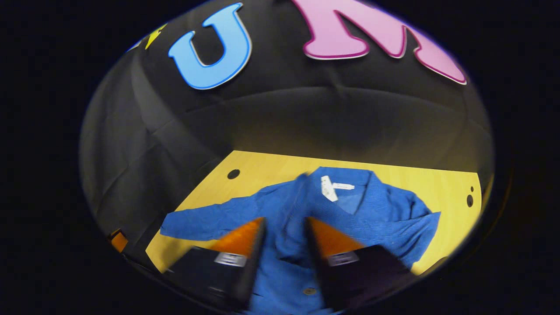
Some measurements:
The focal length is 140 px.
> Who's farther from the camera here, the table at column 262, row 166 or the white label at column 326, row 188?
The table.
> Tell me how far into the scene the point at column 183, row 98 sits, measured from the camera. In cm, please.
40.2 centimetres.
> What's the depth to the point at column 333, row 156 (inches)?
15.9 inches.
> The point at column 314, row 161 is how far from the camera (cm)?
44.1 centimetres.
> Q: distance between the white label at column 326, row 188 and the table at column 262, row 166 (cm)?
24.4 centimetres.
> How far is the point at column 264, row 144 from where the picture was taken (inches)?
19.4 inches.
